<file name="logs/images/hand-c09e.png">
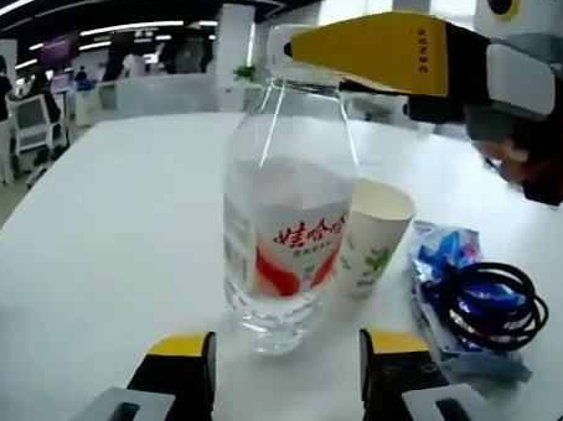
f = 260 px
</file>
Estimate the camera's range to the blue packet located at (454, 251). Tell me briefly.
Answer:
22.5 centimeters from the camera.
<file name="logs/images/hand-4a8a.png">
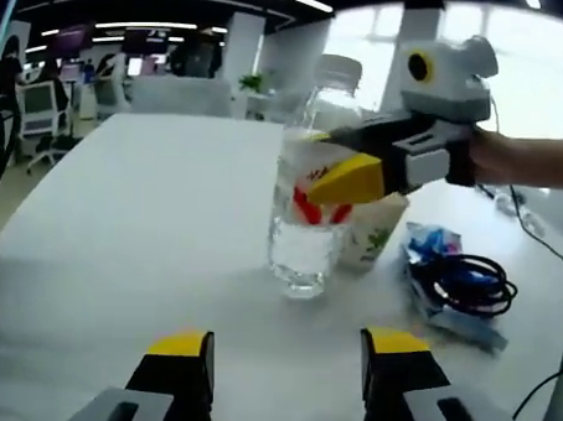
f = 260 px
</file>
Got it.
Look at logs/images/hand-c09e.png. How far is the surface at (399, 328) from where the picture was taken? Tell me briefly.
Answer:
Somewhere near 17.7 centimeters.
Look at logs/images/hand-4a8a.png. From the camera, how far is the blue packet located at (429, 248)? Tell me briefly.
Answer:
Roughly 27.7 centimeters.
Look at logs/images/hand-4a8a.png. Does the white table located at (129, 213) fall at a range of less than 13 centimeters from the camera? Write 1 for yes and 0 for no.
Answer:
0
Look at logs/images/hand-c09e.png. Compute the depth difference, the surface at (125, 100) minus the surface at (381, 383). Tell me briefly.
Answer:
Just about 74.8 centimeters.
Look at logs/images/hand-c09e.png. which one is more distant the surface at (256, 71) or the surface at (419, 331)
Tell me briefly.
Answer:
The surface at (256, 71) is further.
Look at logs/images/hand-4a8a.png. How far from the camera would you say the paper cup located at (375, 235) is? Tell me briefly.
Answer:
The depth is 23.5 centimeters.
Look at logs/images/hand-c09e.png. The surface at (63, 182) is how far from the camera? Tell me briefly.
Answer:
The camera is 32.5 centimeters from the surface at (63, 182).
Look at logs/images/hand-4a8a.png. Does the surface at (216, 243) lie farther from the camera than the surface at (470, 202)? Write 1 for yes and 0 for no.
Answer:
0
